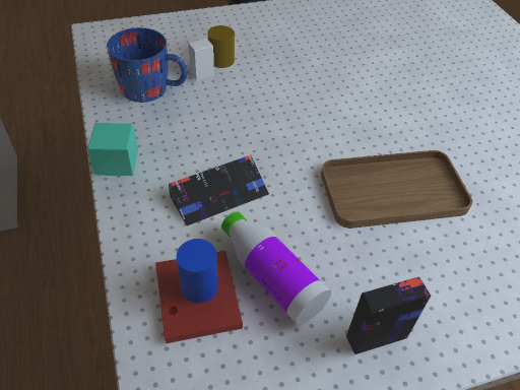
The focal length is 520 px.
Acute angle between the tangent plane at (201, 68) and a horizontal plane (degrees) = 89
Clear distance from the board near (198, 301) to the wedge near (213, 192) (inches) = 2.2
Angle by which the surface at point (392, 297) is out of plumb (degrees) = 90
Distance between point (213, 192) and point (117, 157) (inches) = 5.4
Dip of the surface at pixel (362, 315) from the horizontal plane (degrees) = 90
